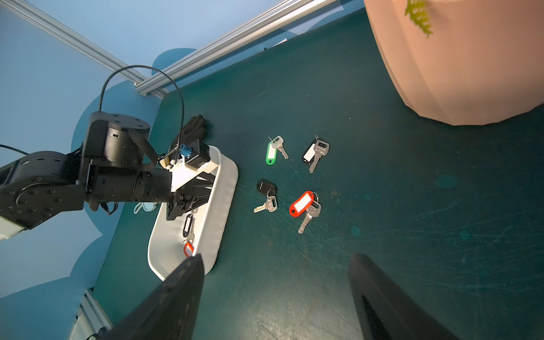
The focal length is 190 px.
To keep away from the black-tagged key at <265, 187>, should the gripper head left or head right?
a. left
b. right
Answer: b. right
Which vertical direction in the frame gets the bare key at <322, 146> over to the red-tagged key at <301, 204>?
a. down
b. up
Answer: a. down
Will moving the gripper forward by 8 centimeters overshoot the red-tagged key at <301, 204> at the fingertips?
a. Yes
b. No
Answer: b. No
